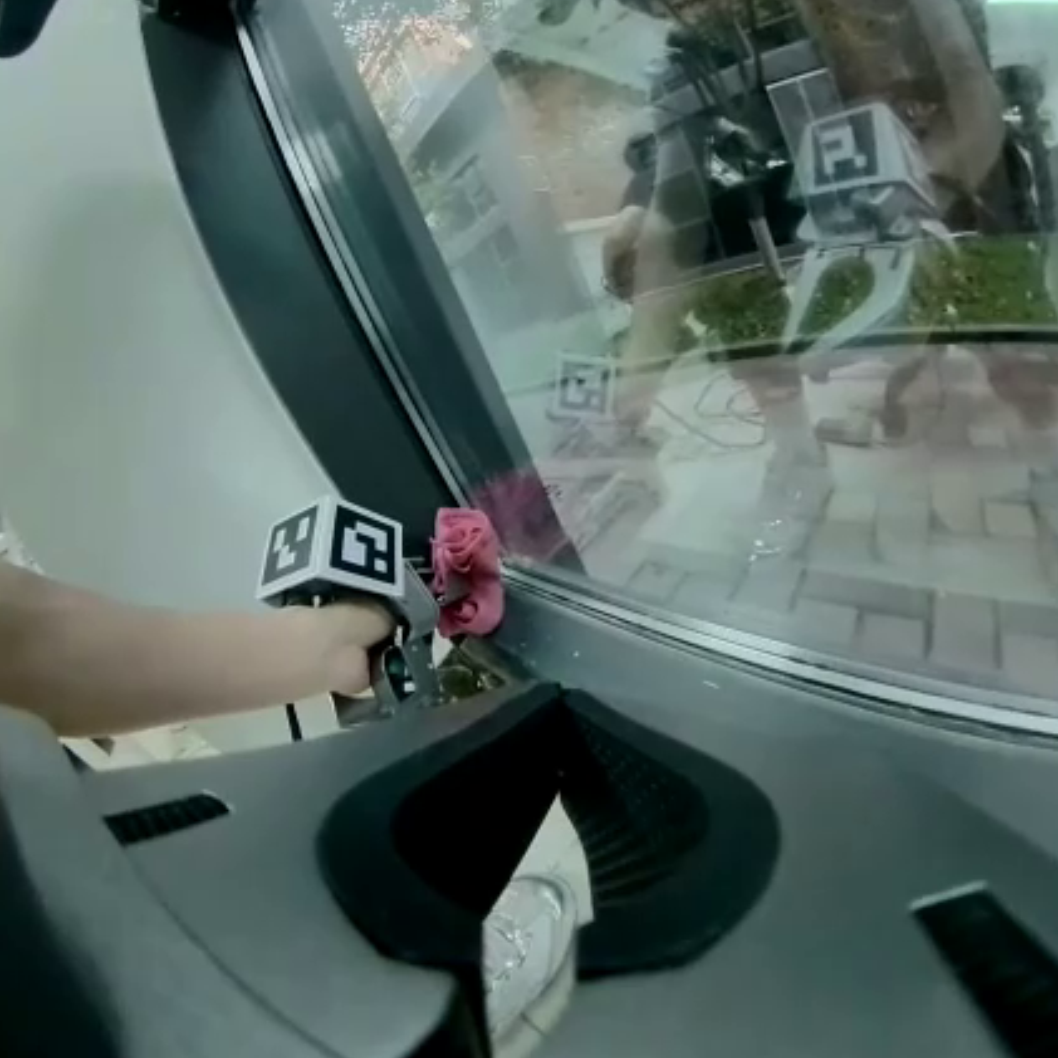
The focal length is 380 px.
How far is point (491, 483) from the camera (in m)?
0.433
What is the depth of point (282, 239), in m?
0.250
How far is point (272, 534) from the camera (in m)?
0.234
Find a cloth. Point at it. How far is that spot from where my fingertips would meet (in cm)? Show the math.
Where the fingertips would meet: at (540, 681), depth ≈ 10.7 cm
Cloth: at (466, 569), depth ≈ 36.0 cm
Forward = object depth - fingertip depth = 36.0 - 10.7 = 25.3 cm
Right of the fingertips ≈ -8.8 cm
Down from the fingertips ≈ 1.1 cm
Straight-line distance = sqrt(forward^2 + right^2 + down^2) = sqrt(25.3^2 + (-8.8)^2 + 1.1^2) = 26.8 cm
